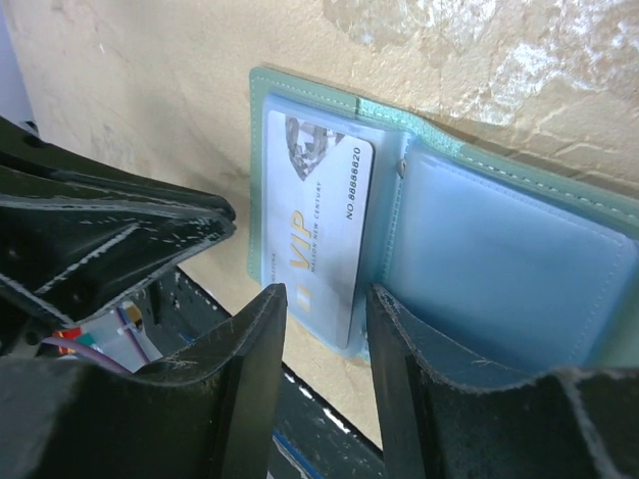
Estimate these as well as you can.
(1) Work out which of the point at (263,383) and the point at (349,176) is closer to the camera. Reply in plain English.
Solution: The point at (263,383) is nearer the lens.
(2) How far is the point at (349,176) from the point at (283,158)? Round it. Reply in plain English.
Solution: approx 0.04m
(3) Is distance camera to the point at (277,162) smaller than 0.11m? (yes/no)
Solution: no
(4) Measure the point at (328,335) to the point at (335,203), straight line. Round it. Reply in plain English.
Solution: It comes to 0.06m.
(5) What's the distance from my viewpoint to the point at (338,57)? Round it. Reply in plain English.
Solution: Its depth is about 0.13m.
(6) What distance is the point at (335,203) from the camera at? Round it. Reply in plain English.
Solution: Its depth is about 0.14m.
(7) Distance of the point at (328,335) from the lens? Round it. Reply in plain English.
Solution: Approximately 0.17m.
(8) camera to the point at (283,158) distance pls
Round it. Reply in plain English.
Solution: Close to 0.15m.
